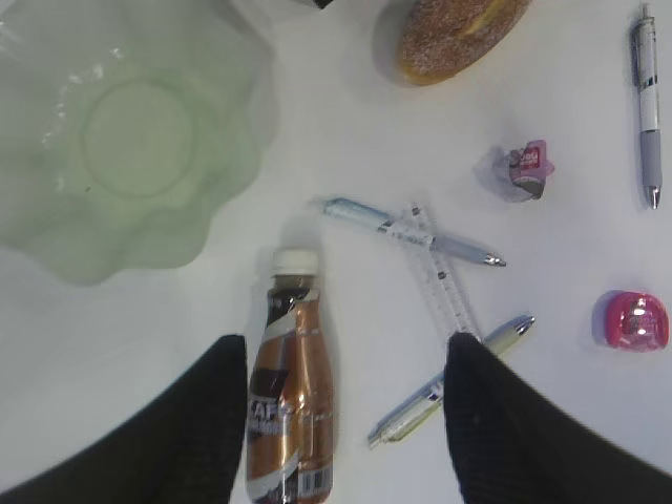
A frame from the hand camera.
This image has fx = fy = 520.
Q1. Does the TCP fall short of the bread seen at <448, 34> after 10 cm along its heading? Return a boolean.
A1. True

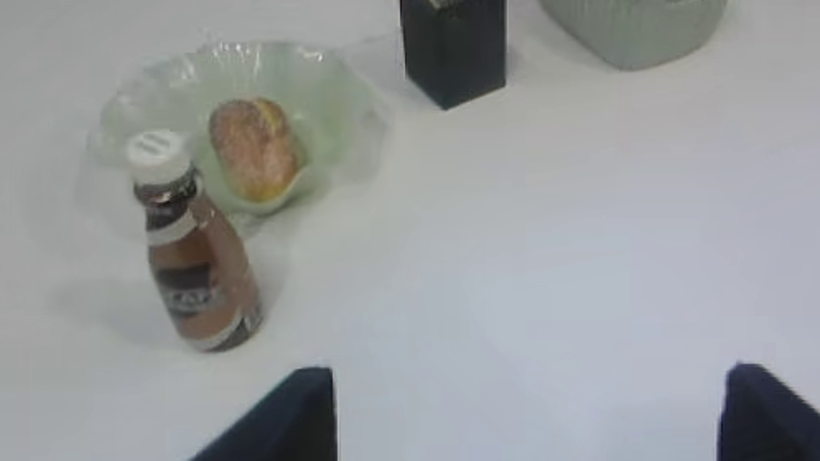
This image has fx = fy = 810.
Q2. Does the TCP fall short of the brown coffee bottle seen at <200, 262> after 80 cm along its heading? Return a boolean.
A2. False

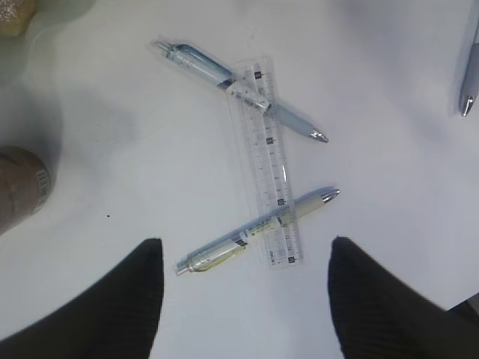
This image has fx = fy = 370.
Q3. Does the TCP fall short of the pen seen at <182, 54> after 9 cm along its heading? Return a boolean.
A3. True

